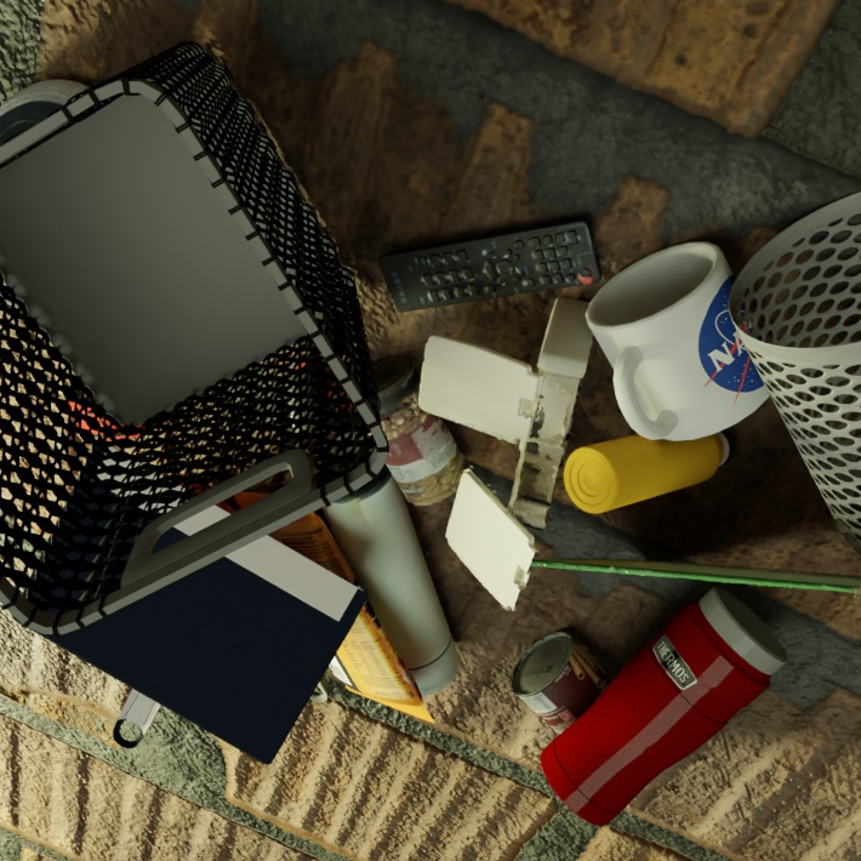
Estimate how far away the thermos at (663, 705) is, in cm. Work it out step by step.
Edge pixels: (564, 804), (757, 616)
Physical size parallel to the image plane ≈ 21.3 cm
Apparent size = √((757 − 564)² + (804 − 616)²) = 269 px
Focal length ≈ 1110 px
Depth = focal length × physical size / apparent size = 1110 × 21.3 / 269 = 87.9 cm
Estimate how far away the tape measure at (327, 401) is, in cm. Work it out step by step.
Edge pixels: (316, 361), (342, 440)
Physical size parallel to the image plane ≈ 6.4 cm
Apparent size = √((342 − 316)² + (440 − 361)²) = 83 px
Depth = focal length × physical size / apparent size = 1110 × 6.4 / 83 = 85.6 cm
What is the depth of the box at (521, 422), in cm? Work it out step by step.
Edge pixels: (578, 299), (501, 607)
Physical size parallel to the image plane ≈ 20.9 cm
Apparent size = √((578 − 501)² + (607 − 299)²) = 317 px
Depth = focal length × physical size / apparent size = 1110 × 20.9 / 317 = 73.2 cm
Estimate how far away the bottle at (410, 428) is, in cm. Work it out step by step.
Edge pixels: (375, 362), (444, 500)
Physical size parallel to the image plane ≈ 11.8 cm
Apparent size = √((444 − 375)² + (500 − 362)²) = 154 px
Depth = focal length × physical size / apparent size = 1110 × 11.8 / 154 = 85.1 cm
